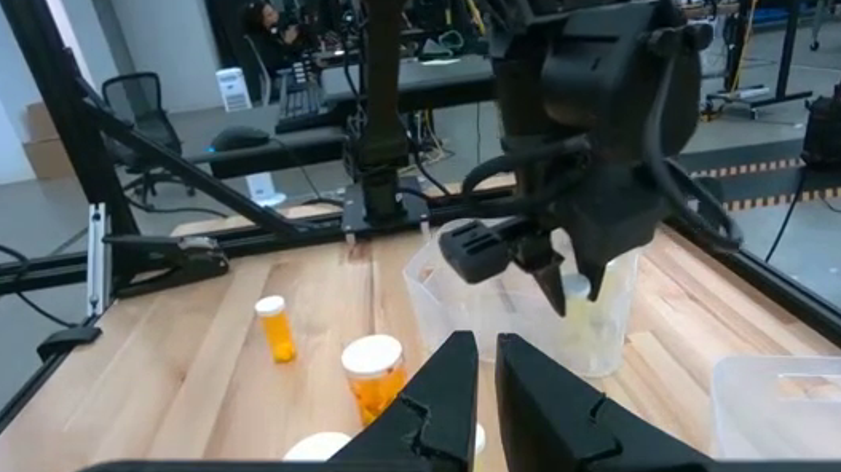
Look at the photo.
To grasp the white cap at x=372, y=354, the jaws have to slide left.
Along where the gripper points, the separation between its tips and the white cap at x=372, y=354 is 23.3 centimetres.
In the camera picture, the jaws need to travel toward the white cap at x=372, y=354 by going down.
